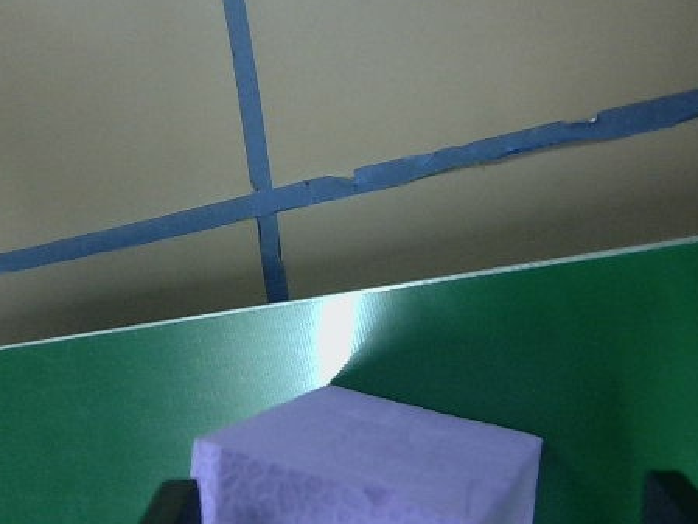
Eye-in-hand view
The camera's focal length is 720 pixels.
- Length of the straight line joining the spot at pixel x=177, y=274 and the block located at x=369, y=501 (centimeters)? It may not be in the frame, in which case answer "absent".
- About 19.2 cm.
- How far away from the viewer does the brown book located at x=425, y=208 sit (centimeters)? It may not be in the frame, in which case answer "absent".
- absent
